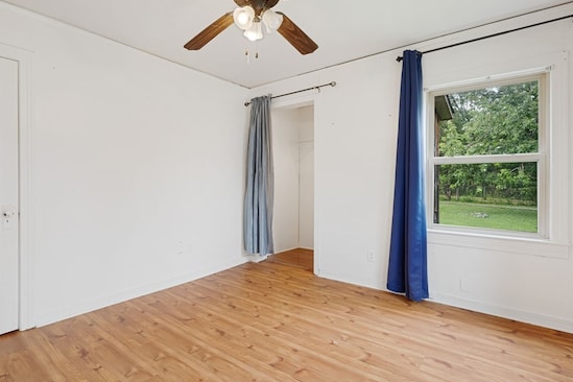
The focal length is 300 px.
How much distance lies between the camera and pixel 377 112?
3.46 metres

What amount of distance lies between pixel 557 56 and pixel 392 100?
1315 mm

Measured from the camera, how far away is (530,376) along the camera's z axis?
6.58 feet

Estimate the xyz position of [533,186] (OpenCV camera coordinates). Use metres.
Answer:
(2.21, -0.05, 2.83)

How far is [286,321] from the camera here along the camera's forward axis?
264cm

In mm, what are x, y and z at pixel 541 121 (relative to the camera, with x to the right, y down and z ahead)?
(2242, -618, 2779)

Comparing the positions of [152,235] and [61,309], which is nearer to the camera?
[61,309]

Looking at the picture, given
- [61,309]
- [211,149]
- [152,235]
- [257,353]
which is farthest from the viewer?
[211,149]

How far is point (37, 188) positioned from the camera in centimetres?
238

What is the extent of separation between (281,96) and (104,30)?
227cm

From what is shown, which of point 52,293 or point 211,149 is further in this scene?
point 211,149

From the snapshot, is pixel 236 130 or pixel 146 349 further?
pixel 236 130

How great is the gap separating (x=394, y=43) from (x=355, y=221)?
1994mm

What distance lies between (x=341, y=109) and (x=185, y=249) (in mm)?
2607

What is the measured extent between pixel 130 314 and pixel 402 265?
108 inches

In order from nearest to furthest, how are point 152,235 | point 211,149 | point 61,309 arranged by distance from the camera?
1. point 61,309
2. point 152,235
3. point 211,149

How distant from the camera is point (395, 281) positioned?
3.25m

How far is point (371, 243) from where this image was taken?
11.6 ft

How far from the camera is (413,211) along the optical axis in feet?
10.1

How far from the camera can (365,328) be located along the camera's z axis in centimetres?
257

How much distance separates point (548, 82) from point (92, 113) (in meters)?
4.12

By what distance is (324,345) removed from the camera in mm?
2278

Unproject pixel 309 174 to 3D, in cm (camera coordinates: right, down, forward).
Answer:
(40, -30, 551)
